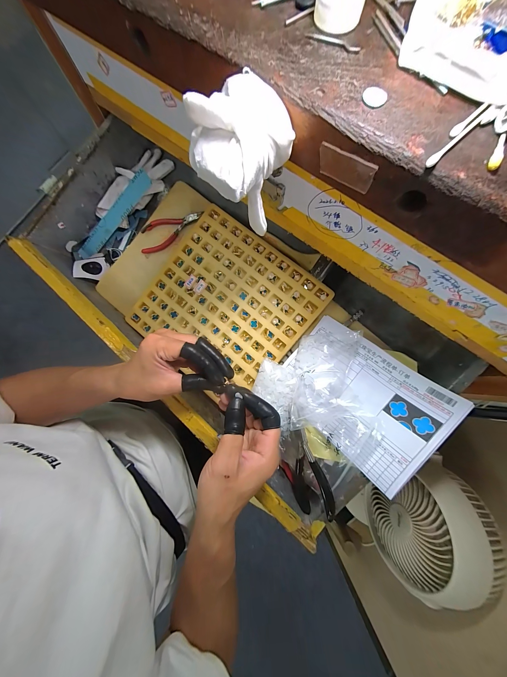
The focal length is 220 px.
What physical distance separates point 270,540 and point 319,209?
1164mm

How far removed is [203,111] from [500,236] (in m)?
0.20

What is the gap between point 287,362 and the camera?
1.155 ft

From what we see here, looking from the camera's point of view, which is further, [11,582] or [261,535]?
[261,535]

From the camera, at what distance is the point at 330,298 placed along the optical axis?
0.34 m

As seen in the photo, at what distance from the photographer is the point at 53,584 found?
17.1 cm

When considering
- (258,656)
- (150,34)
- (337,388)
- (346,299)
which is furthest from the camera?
(258,656)

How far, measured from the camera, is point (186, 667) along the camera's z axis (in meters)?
0.22

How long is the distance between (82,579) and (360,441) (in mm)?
313

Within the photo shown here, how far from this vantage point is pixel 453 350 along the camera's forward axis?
0.34 meters

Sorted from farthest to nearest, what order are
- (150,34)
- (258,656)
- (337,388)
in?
(258,656) > (337,388) > (150,34)

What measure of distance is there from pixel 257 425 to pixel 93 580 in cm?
18.7

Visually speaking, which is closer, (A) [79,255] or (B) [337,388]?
(B) [337,388]

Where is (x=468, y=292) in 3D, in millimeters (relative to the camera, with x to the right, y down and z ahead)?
(191, -41, 196)

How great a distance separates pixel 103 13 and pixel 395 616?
100.6 cm

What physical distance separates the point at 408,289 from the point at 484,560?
412 millimetres

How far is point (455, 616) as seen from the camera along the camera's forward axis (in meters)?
0.39

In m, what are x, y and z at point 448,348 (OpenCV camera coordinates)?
(0.299, 0.015, 0.341)

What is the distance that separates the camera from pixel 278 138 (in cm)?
15.3

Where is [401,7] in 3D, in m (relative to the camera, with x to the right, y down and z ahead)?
(0.106, -0.237, 0.159)

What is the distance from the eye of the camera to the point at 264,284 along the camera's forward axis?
36.2 centimetres

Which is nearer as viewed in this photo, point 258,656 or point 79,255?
point 79,255

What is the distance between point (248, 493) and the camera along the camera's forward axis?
219 millimetres
